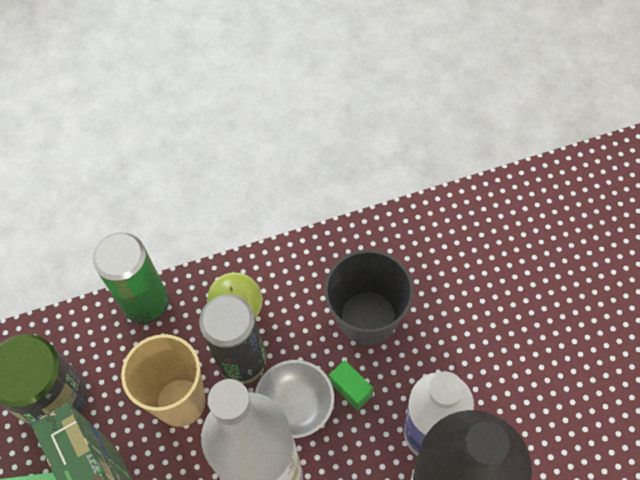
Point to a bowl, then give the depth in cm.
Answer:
[299,394], 96.3 cm

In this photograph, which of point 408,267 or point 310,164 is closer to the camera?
point 408,267

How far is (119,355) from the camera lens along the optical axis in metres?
0.994

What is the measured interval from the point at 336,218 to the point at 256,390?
231 millimetres

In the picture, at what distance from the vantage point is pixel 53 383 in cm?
87.2

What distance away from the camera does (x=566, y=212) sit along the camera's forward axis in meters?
1.049

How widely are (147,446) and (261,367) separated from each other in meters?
0.145

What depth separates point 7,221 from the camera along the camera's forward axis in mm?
2000

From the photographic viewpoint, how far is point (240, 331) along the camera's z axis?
859mm

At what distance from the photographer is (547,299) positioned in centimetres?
100.3

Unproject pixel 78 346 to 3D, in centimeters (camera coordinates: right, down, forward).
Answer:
(-26.8, 11.8, 100.1)

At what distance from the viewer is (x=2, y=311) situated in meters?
1.907

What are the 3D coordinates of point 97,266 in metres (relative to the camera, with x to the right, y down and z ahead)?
(-0.221, 0.026, 0.895)

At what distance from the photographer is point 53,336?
1.007 m

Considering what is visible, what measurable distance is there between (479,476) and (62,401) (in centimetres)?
45.5

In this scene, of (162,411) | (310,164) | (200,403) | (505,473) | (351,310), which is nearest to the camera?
(505,473)

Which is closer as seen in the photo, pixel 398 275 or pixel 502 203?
pixel 398 275

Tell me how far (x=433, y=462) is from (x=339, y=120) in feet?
4.819

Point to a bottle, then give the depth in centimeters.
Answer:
[434, 405], 81.0 centimeters
